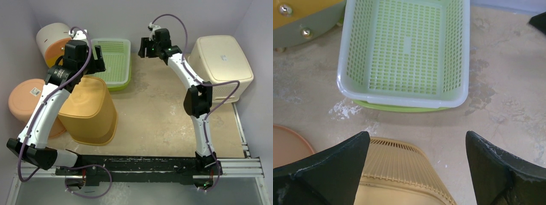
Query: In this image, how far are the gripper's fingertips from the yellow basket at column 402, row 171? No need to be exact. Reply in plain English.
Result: Distance from the fingertips to the yellow basket at column 402, row 171: 62 millimetres.
